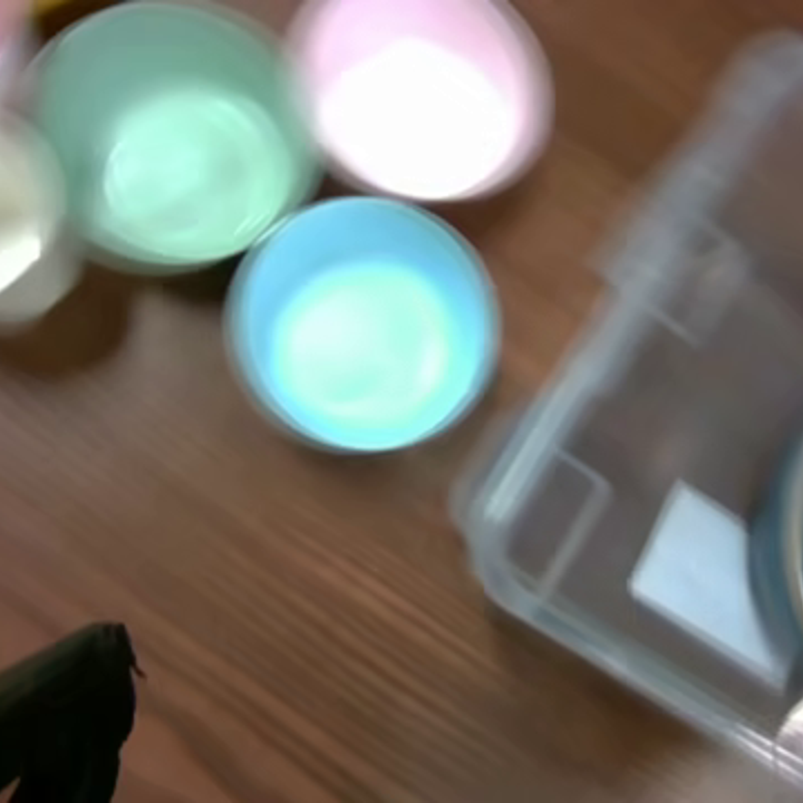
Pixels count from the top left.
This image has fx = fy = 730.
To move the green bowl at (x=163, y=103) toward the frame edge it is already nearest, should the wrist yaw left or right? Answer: right
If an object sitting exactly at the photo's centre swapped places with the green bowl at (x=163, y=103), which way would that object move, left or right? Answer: left
